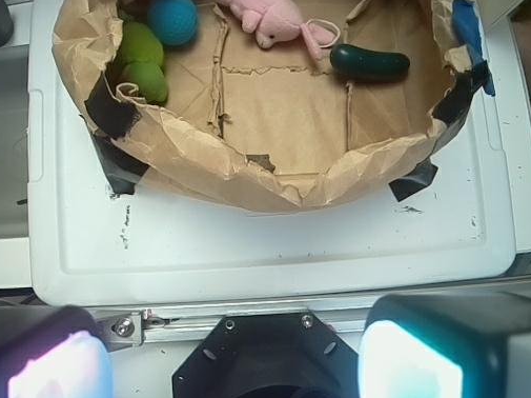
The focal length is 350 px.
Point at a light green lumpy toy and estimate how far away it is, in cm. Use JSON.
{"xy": [142, 59], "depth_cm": 26.8}
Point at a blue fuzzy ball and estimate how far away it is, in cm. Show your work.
Location: (174, 18)
Endpoints: (147, 18), (198, 18)
Apparent size = 198 - 147 = 51 px
True size ≈ 4.1 cm
Distance = focal length × true size / apparent size = 350 × 4.1 / 51 = 28.1 cm
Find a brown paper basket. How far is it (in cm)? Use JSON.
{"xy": [250, 180], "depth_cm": 17.0}
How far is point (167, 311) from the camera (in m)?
0.28
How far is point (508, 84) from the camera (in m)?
0.29
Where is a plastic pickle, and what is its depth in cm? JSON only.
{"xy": [368, 62], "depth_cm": 26.6}
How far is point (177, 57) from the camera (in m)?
0.30
